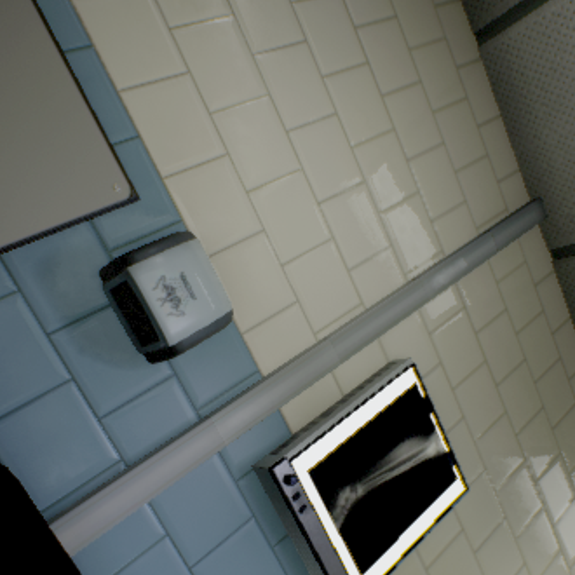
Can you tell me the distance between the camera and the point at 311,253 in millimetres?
1934

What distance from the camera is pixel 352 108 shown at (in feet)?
7.11

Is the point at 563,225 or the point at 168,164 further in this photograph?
the point at 563,225

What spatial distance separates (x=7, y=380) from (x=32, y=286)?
24cm

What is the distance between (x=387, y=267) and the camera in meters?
2.12

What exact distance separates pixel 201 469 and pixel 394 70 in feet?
5.51

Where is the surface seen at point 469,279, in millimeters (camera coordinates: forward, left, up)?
(2375, -761, 15)

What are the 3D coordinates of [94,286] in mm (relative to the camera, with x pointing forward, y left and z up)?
(1507, 511, -8)

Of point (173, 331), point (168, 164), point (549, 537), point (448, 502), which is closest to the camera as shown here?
point (173, 331)

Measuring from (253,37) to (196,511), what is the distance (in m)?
1.50

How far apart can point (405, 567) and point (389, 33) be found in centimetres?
202

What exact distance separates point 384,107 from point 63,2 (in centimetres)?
114

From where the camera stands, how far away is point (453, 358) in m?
2.24

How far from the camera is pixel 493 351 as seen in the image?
7.84ft

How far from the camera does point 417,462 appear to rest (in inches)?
74.6

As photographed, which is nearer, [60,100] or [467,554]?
[60,100]

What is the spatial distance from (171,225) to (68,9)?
1.97 feet

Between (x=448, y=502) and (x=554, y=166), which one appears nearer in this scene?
(x=448, y=502)

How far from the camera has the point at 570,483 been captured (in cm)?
255

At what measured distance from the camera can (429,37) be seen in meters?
2.48

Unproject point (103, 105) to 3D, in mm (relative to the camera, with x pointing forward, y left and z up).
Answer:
(1633, 499, 475)

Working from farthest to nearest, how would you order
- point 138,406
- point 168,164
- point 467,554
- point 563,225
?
1. point 563,225
2. point 467,554
3. point 168,164
4. point 138,406

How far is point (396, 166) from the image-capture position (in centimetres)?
224
